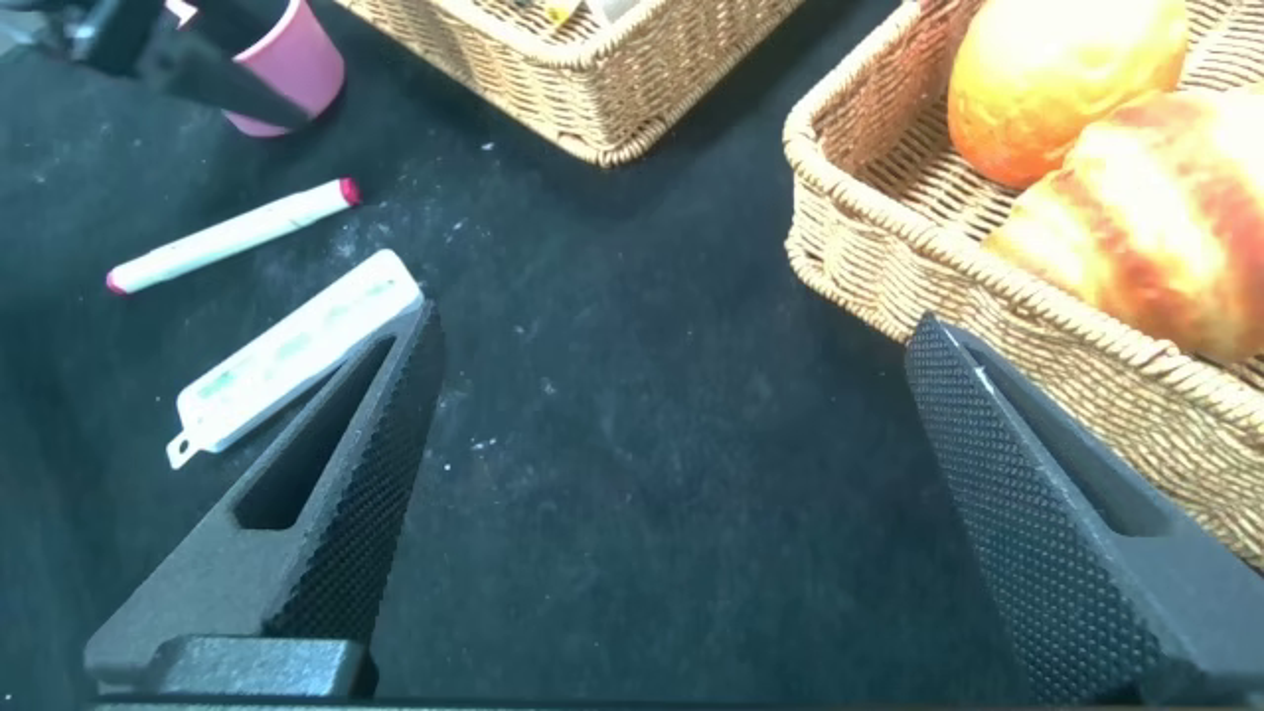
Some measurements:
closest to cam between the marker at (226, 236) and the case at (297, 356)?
the case

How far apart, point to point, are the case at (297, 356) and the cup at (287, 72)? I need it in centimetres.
18.8 cm

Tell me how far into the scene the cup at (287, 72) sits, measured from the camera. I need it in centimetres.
37.5 cm

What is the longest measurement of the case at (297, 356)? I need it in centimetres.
14.7 cm

